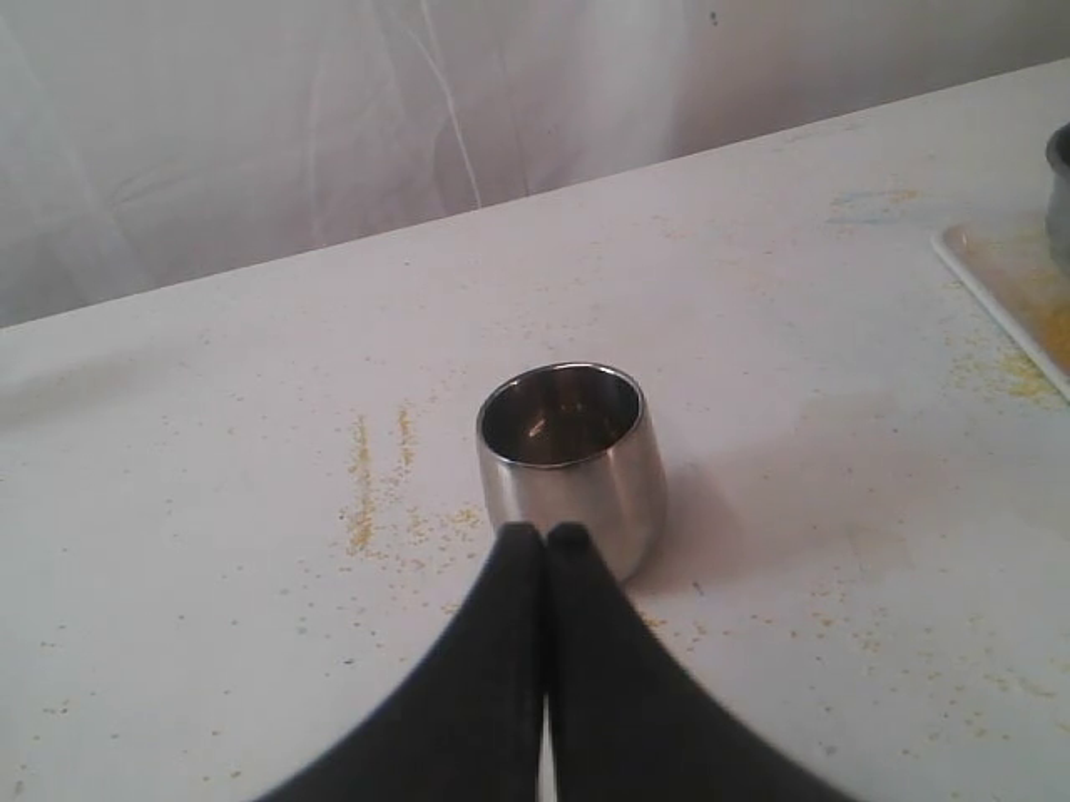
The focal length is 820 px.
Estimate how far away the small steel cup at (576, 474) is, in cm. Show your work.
True span ≈ 7.0 cm
Endpoints: (483, 490), (658, 461)
Apparent span = sqrt((658 - 483)^2 + (490 - 461)^2) = 177 px
Distance from the camera = focal length * true span / apparent span = 820 * 7.0 / 177 = 32.4 cm
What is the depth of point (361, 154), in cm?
75.6
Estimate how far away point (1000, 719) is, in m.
0.26
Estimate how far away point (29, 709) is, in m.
0.34
